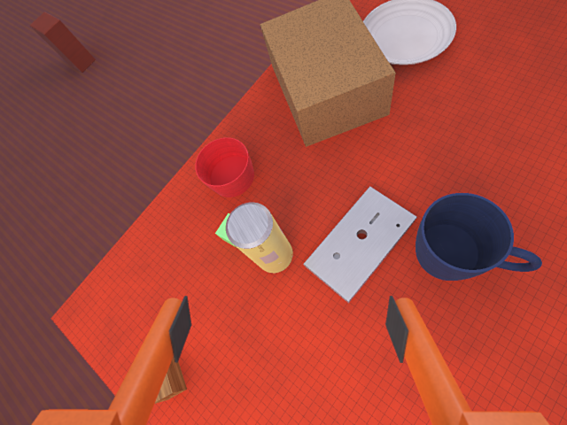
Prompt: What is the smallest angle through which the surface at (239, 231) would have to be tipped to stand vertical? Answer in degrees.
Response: 90

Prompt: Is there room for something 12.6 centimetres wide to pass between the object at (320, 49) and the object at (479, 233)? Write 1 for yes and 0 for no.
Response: 1

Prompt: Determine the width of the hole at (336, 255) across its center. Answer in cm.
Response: 1.0

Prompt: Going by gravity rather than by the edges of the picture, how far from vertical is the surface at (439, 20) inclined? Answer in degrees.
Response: 65

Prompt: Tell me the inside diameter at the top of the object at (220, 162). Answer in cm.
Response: 8.1

